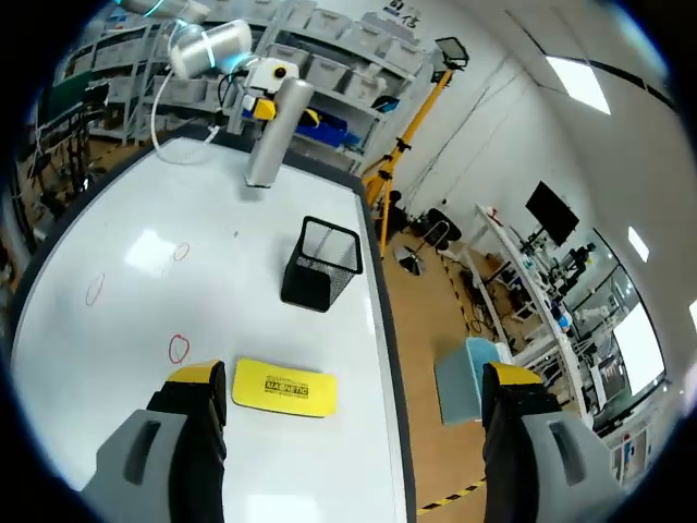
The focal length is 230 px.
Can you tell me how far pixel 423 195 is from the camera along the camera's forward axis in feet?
8.625

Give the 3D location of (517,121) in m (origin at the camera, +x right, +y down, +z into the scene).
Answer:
(2.020, -1.792, 1.862)

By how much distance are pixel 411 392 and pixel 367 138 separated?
6.840ft

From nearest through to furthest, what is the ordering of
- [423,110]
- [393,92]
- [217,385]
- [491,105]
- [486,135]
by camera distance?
[217,385], [423,110], [393,92], [491,105], [486,135]

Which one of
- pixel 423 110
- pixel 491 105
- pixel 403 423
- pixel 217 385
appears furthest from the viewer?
pixel 491 105

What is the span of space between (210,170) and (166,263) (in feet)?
0.905

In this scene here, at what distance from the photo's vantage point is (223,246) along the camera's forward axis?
306 millimetres

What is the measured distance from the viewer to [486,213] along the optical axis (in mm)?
2030

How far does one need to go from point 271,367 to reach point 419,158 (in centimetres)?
258.6

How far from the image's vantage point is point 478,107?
1.817m

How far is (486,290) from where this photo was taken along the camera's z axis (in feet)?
7.906

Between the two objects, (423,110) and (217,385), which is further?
(423,110)

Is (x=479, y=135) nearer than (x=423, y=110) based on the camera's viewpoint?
No

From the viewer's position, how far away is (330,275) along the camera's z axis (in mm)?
268

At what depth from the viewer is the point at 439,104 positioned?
1.833 metres

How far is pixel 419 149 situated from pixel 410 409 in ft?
7.880

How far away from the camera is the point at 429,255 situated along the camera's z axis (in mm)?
2419

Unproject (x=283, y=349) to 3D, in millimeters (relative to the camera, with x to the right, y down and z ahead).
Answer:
(-85, 99, 255)

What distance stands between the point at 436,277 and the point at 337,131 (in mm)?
1624

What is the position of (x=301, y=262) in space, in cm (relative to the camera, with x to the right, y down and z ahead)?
(-5.8, -0.5, 24.8)

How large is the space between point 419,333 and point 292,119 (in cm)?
157.3

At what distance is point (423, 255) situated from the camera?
2349mm
